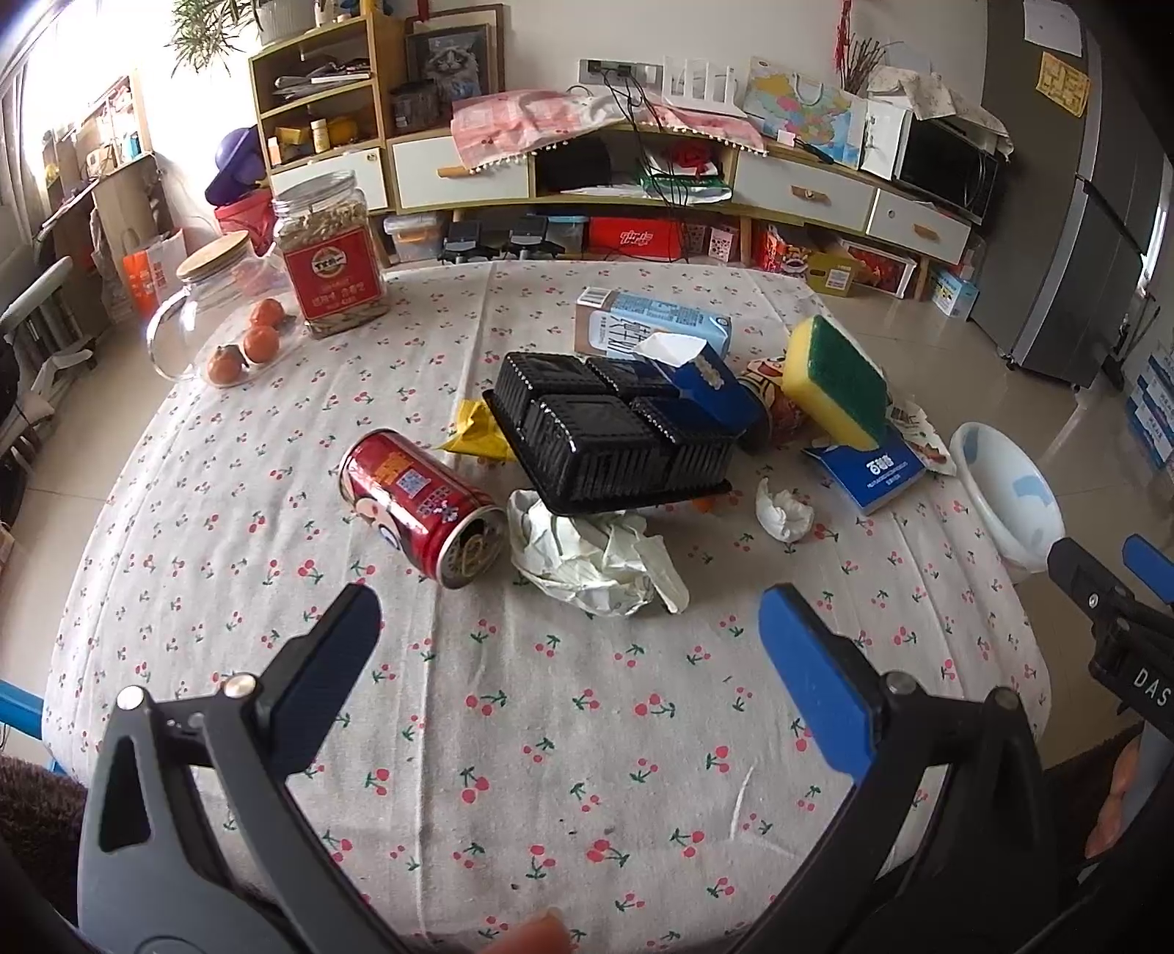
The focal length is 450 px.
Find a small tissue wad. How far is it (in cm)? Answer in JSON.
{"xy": [784, 511], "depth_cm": 24.5}
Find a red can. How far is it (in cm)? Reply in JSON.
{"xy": [423, 508], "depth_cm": 19.9}
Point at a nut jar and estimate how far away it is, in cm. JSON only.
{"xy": [332, 257], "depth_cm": 34.1}
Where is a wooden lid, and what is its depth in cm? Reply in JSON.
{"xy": [213, 255], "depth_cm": 28.6}
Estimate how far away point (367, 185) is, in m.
0.978
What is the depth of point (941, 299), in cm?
121.8
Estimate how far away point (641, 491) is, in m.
0.214
